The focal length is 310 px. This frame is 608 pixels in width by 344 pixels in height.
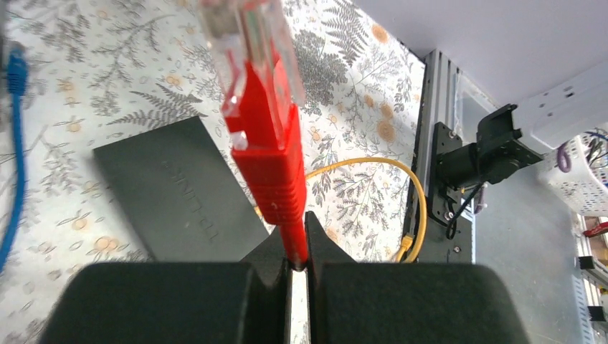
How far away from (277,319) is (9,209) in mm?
286

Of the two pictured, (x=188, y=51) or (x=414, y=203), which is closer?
(x=188, y=51)

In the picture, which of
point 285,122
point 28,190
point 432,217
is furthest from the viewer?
point 432,217

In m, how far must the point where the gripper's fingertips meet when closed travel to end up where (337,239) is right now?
0.243

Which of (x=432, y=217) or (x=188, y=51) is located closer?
(x=188, y=51)

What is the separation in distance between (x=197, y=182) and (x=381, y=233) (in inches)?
10.09

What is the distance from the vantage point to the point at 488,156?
0.430 meters

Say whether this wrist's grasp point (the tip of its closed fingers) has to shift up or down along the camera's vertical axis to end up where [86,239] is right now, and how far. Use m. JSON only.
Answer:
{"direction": "down", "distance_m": 0.035}

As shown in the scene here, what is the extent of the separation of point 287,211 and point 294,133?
0.073 ft

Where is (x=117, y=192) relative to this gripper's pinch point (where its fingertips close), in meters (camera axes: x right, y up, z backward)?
(-0.153, 0.005, -0.104)

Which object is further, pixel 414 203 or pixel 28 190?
pixel 414 203

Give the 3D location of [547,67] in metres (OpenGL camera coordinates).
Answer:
(0.525, 0.234, -0.661)

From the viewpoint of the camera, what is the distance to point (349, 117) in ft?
1.528

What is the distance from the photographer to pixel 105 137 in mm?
285

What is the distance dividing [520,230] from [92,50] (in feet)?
2.474

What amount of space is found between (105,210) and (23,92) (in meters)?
0.119

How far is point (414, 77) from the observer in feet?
1.975

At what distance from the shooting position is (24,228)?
9.26 inches

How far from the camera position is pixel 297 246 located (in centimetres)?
9.5

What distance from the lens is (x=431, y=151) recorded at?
1.771 ft

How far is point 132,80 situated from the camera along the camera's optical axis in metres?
0.315

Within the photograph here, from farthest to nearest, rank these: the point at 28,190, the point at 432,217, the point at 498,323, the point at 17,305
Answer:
the point at 432,217, the point at 28,190, the point at 17,305, the point at 498,323

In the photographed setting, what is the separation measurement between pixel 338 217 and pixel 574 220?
742 mm

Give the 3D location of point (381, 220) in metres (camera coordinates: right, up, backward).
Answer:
(0.107, -0.063, -0.432)

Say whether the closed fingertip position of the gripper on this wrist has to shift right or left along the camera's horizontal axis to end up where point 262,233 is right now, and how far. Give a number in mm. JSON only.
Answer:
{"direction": "left", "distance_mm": 40}

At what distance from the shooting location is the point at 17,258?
0.227m

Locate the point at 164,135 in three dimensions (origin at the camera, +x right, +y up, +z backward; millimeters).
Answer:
(-133, 38, -289)
